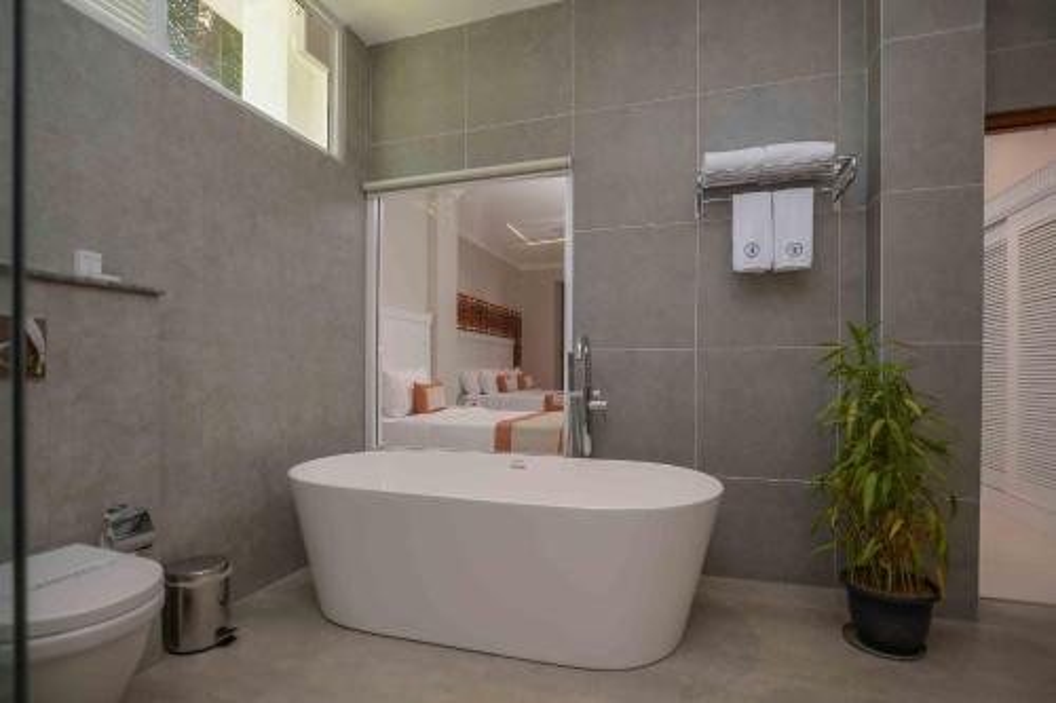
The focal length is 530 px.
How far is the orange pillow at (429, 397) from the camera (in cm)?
348.2
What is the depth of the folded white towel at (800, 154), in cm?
220.7
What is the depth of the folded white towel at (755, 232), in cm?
231.6
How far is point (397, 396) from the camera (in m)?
3.332
